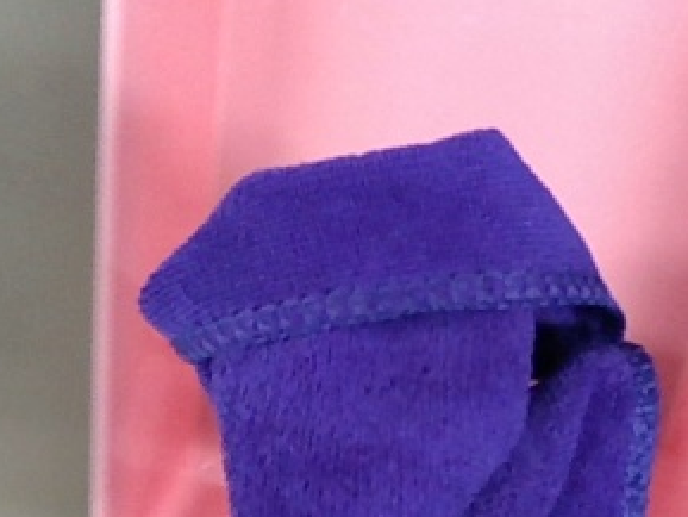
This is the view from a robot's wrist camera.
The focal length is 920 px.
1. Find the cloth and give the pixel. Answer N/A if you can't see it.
(422, 477)
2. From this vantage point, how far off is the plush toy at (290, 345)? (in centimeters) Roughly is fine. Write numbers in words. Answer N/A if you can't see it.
N/A
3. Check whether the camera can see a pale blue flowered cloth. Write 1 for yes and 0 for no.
0
